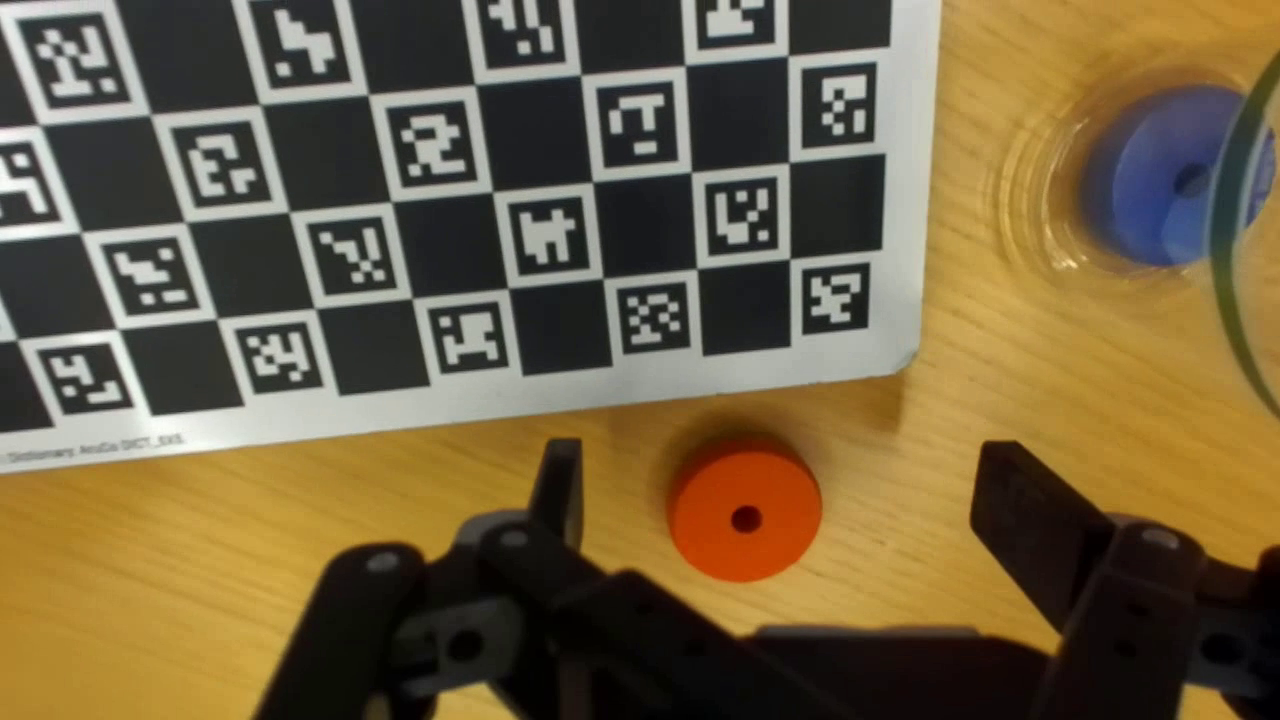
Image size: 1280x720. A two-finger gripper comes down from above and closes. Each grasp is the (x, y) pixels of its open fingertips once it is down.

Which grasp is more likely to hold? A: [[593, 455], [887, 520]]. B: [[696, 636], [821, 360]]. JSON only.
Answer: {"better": "A", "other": "blocked"}

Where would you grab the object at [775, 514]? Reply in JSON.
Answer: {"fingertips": [[630, 545], [852, 456]]}

